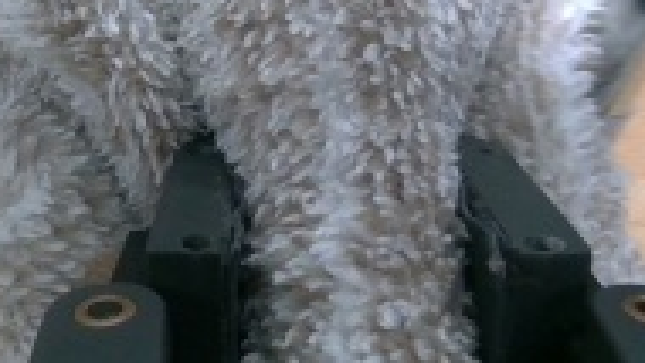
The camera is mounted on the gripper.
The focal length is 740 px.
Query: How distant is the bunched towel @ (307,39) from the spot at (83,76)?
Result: Approx. 2.9 centimetres
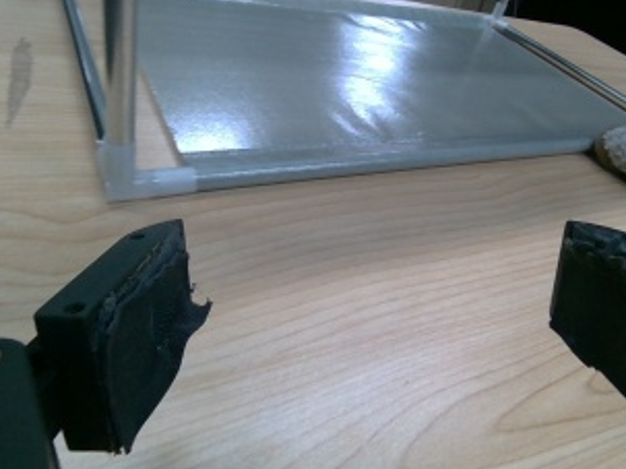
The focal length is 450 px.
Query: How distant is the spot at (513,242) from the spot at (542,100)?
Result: Approx. 23.0 centimetres
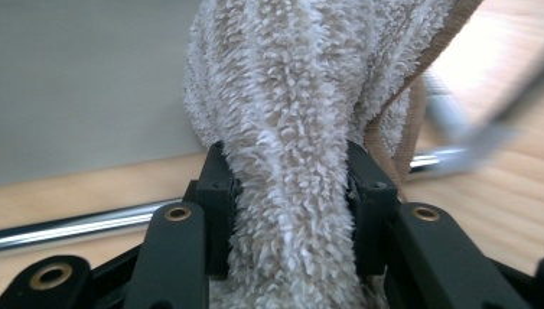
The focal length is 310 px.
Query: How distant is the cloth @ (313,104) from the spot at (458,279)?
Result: Approx. 4.6 centimetres
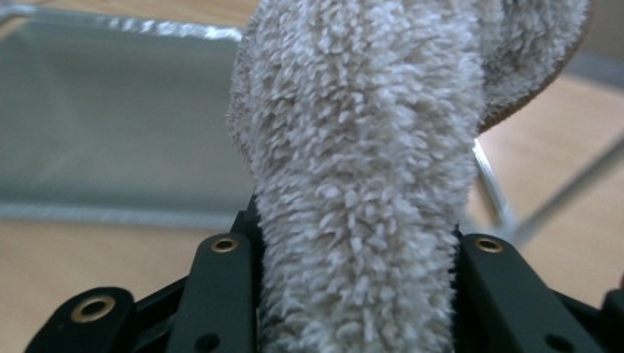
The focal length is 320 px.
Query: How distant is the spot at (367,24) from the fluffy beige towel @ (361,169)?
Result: Approx. 3.3 centimetres
